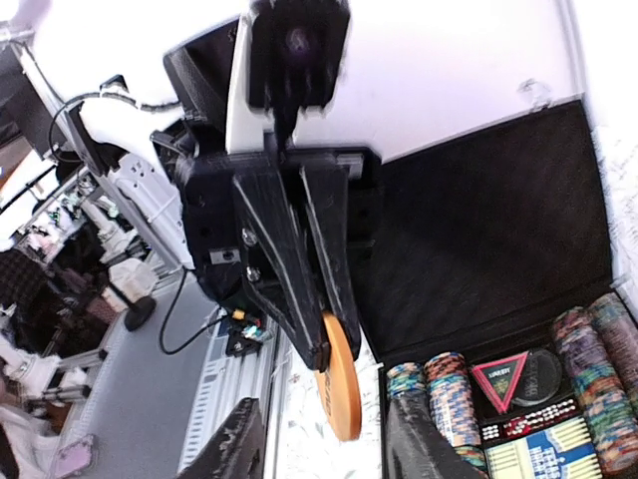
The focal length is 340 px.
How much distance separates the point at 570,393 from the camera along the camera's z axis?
0.237 meters

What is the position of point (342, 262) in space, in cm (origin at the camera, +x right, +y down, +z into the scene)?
(0.8, 0.9, 11.7)

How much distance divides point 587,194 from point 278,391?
1.469 feet

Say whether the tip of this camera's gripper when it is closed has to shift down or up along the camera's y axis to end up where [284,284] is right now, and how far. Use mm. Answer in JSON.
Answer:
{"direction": "up", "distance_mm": 36}

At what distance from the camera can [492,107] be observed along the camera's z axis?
578mm

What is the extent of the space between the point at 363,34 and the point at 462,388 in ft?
1.795

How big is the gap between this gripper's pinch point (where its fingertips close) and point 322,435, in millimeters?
317

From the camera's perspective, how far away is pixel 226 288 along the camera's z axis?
521 mm

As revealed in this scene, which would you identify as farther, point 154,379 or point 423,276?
point 154,379

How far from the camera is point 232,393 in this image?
461 mm

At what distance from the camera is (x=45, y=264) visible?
2321 millimetres

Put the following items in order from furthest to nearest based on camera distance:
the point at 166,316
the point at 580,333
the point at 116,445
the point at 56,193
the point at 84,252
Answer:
the point at 84,252 > the point at 56,193 > the point at 166,316 > the point at 116,445 > the point at 580,333

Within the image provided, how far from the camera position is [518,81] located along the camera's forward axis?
542mm

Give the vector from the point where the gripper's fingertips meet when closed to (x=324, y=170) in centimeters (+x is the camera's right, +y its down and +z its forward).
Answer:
(0.0, -8.0, 4.6)

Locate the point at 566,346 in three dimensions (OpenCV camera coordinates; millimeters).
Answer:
(243, 108, 263)

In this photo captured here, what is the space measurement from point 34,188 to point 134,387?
13.646 feet

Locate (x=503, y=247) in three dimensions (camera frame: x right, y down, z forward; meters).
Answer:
(0.191, 0.011, 0.320)

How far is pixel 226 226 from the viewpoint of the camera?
157mm

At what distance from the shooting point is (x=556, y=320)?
0.289 metres

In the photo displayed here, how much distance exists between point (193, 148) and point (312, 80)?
154 mm

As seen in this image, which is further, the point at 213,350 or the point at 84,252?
the point at 84,252

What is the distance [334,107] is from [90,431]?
82.2 centimetres

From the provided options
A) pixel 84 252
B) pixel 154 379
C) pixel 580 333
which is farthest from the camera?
pixel 84 252

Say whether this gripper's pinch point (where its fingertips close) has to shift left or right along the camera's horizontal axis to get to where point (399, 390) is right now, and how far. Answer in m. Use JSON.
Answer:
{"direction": "right", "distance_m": 0.079}

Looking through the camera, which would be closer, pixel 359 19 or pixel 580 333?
pixel 580 333

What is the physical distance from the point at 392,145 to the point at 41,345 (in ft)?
9.849

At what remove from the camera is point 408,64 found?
0.540m
